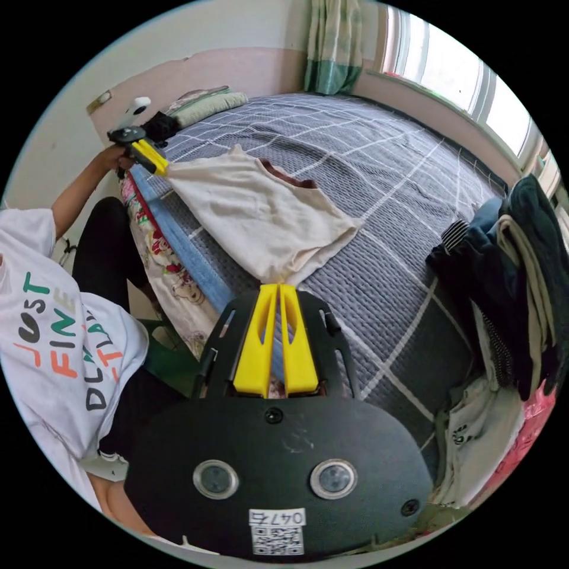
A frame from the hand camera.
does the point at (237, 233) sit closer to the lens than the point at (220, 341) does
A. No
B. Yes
A. No
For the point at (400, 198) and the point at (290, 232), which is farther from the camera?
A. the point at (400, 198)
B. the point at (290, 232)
A. the point at (400, 198)
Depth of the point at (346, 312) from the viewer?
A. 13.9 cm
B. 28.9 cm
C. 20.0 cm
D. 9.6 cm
C. 20.0 cm
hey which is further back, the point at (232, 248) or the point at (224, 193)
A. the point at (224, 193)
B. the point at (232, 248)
A. the point at (224, 193)
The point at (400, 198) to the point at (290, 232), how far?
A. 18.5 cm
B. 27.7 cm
B. 27.7 cm
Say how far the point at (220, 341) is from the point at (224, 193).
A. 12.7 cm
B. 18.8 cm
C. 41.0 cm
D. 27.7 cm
D. 27.7 cm
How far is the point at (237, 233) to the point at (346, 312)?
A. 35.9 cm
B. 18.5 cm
B. 18.5 cm
